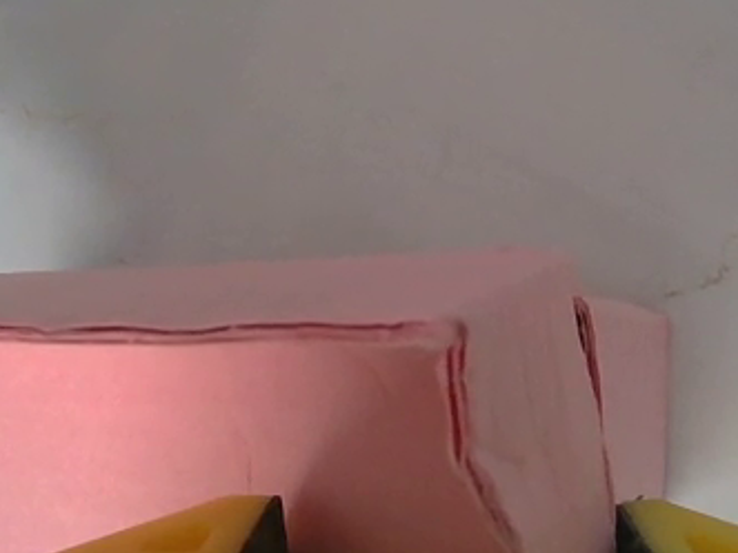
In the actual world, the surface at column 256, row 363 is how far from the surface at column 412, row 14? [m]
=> Approx. 0.128 m.
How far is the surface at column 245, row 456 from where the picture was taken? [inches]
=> Approx. 3.8 in.
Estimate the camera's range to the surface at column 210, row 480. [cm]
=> Approx. 10.0 cm.
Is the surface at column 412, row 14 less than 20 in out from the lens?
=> Yes.
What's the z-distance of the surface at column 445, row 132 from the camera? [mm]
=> Approx. 196 mm.
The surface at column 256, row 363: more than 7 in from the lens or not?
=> No.
